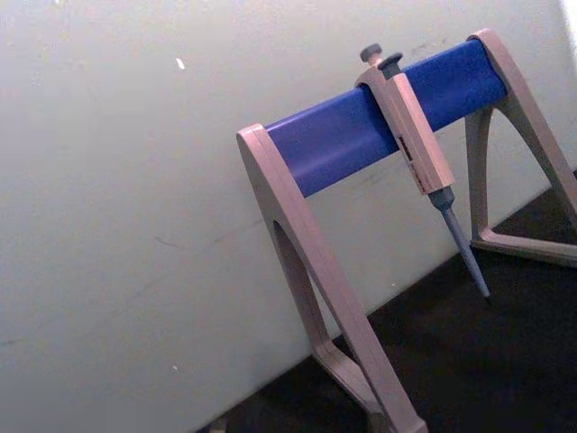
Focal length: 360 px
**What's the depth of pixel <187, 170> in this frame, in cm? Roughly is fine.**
36 centimetres.

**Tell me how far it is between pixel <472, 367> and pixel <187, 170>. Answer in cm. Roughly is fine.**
30 centimetres.

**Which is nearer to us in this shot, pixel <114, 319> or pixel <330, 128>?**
Pixel <330, 128>.

